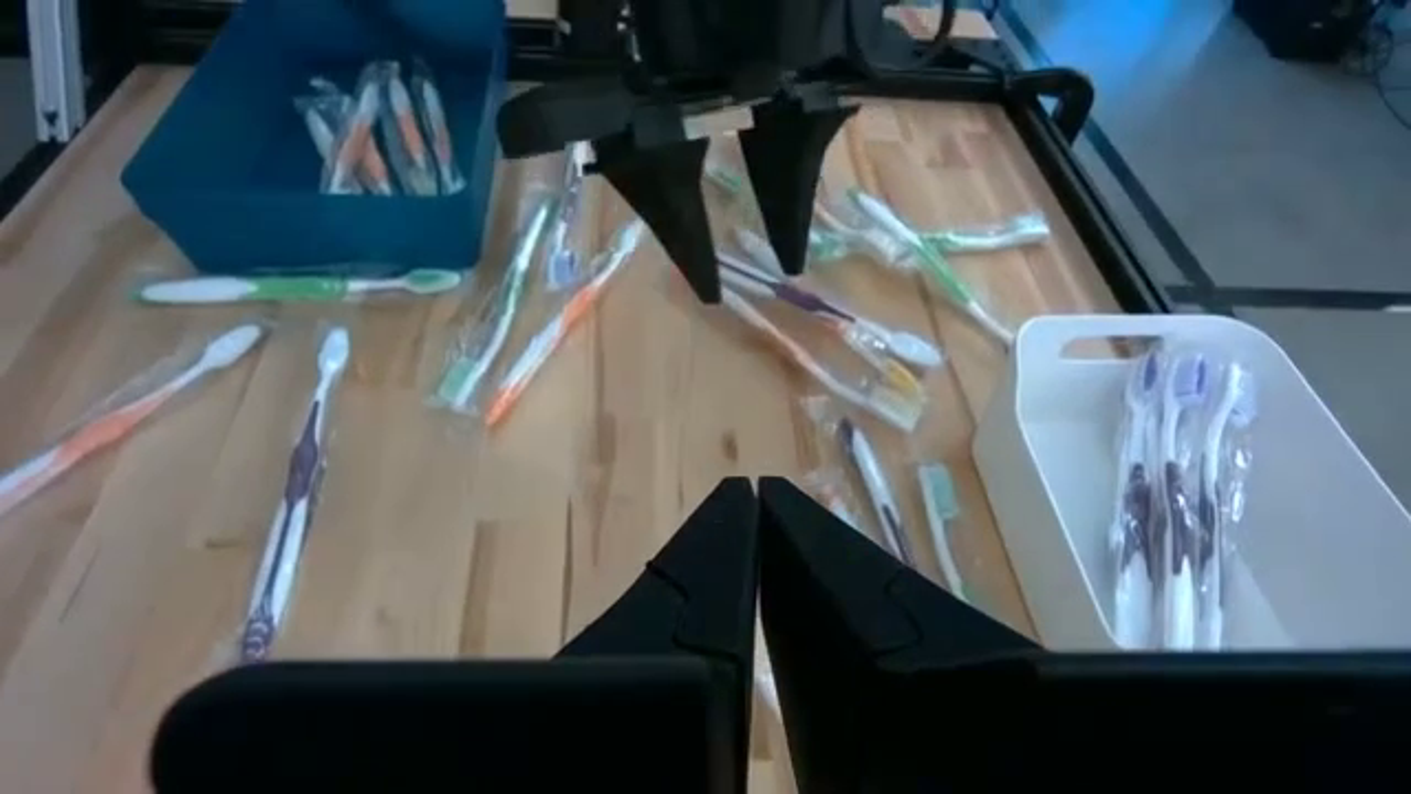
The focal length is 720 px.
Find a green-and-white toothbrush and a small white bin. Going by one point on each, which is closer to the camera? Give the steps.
Green-and-white toothbrush: pixel (424, 283), depth ≈ 43.1 cm
Small white bin: pixel (1319, 583), depth ≈ 32.2 cm
Comparison: 32.2 < 43.1
Closer to the camera: small white bin
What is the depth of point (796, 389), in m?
0.41
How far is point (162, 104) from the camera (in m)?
0.53
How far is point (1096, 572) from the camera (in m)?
0.34
